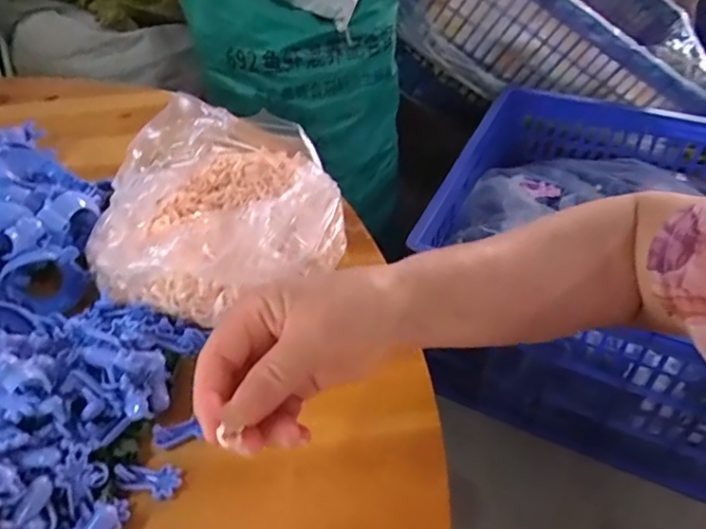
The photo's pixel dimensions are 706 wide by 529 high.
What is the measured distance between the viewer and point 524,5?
1.23 meters

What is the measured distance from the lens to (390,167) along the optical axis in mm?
1213

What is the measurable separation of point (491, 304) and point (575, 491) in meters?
0.93

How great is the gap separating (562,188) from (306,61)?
0.63m

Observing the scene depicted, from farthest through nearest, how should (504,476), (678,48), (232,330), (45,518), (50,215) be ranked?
(678,48), (504,476), (50,215), (45,518), (232,330)

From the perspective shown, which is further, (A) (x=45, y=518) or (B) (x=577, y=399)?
(B) (x=577, y=399)

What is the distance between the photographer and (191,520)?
1.089ft

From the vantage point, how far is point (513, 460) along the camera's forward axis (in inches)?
44.34

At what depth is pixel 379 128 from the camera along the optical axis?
3.768 ft

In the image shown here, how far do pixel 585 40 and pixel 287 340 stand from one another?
1232 mm

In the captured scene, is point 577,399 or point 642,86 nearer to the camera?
point 577,399

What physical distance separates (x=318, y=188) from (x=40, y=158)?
28.1 centimetres

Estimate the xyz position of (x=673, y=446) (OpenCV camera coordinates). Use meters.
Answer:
(0.570, 0.324, 1.011)

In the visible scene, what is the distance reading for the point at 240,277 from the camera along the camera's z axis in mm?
398

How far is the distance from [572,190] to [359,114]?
0.48 m

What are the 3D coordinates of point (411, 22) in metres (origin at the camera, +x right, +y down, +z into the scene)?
(0.138, -0.572, 1.339)

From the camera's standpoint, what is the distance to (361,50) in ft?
3.24

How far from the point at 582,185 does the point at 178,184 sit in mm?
959

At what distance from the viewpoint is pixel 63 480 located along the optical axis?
325mm

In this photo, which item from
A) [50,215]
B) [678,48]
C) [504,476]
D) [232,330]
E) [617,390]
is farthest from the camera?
[678,48]

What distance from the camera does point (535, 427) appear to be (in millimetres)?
1145

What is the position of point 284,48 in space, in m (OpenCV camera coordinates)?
(-0.117, -0.368, 0.969)

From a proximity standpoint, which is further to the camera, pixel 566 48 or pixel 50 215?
pixel 566 48
